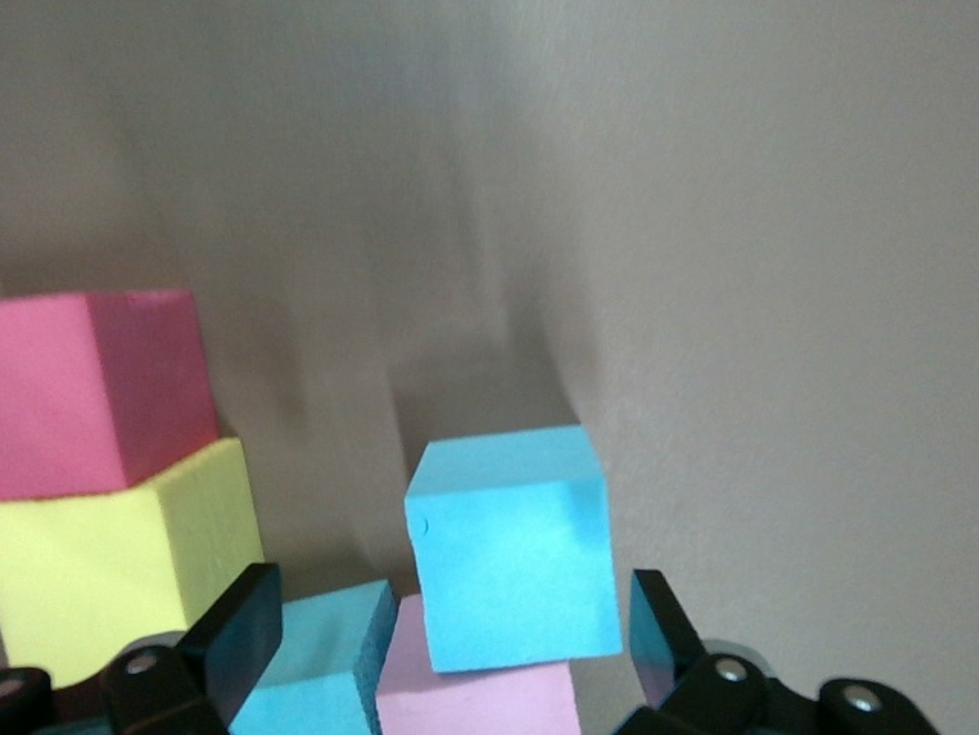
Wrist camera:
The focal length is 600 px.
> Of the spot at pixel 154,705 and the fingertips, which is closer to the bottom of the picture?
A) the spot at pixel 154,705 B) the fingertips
A
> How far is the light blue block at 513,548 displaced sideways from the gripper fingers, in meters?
Right by 0.016 meters
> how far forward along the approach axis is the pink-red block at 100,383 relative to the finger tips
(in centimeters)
1.6 centimeters
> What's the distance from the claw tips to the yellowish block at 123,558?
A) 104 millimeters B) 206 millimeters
A
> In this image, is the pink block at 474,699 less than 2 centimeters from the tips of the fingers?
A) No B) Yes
A
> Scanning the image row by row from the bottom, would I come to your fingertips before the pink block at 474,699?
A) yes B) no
B
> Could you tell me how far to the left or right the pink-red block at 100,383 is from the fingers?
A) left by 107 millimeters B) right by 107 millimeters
A
